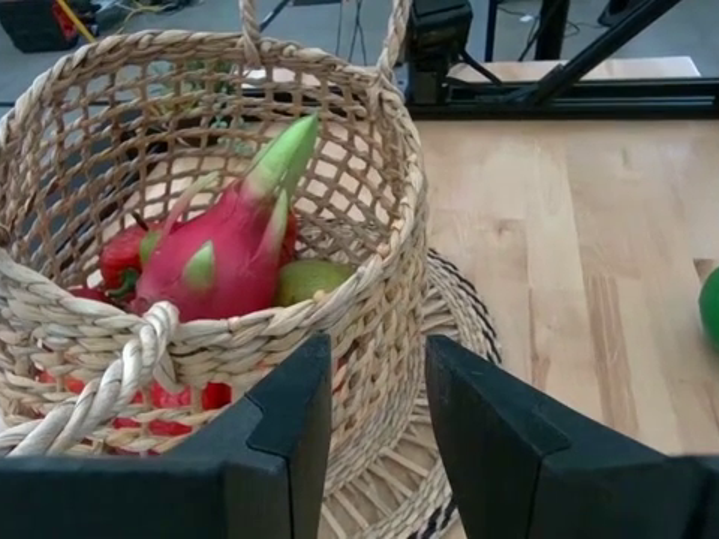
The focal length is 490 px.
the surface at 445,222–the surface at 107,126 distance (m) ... 0.332
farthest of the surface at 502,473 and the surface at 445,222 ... surface at 445,222
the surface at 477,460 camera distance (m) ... 0.077
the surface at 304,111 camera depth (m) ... 0.395
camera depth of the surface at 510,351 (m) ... 0.399
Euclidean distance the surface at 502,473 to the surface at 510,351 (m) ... 0.348
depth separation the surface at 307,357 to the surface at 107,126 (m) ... 0.288
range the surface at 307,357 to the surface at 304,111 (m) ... 0.339
